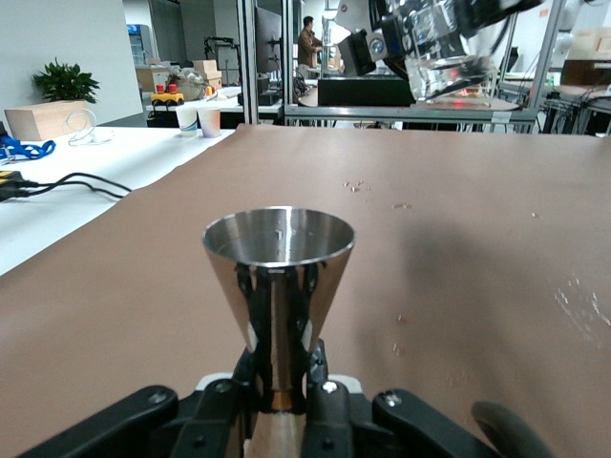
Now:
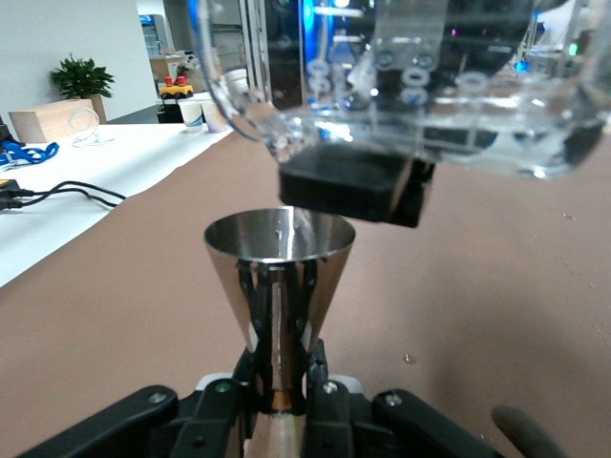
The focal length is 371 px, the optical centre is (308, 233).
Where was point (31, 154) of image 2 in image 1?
[29, 150]
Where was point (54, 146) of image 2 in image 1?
[51, 144]
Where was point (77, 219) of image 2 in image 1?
[84, 209]
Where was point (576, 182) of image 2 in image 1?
[543, 188]
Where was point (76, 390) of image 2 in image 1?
[111, 342]
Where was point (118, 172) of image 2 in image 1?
[119, 169]
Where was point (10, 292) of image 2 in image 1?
[32, 266]
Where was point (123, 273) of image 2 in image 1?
[138, 252]
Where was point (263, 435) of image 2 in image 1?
moved
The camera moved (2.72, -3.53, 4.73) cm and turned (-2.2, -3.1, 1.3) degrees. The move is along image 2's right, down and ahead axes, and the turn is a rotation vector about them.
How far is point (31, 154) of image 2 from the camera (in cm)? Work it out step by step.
Same point in image 1: (29, 150)
Lens distortion: small
Without the rotation = (29, 150) rotated by (2.2, 3.1, -1.3) degrees = (55, 144)
Shift in x = 55 - 31 = 24 px
Pixels from centre = 55 - 308 = -253 px
Depth = (focal length × move right - pixels from centre × move ahead) / shift = (371 × 2.72 - (-253) × 4.73) / 24 = (1009.12 - (-1196.69)) / 24 = 2205.81 / 24 = 91.9 cm
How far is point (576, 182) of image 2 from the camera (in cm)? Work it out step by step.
Same point in image 1: (543, 188)
Lens distortion: small
Without the rotation = (543, 188) rotated by (2.2, 3.1, -1.3) degrees = (572, 166)
Shift in y = 166 - 182 = -16 px
Pixels from centre = 166 - 233 = -67 px
Depth = (focal length × move down - pixels from centre × move ahead) / shift = (371 × (-3.53) - (-67) × 4.73) / (-16) = (-1309.63 - (-316.91)) / (-16) = -992.72 / (-16) = 62.0 cm
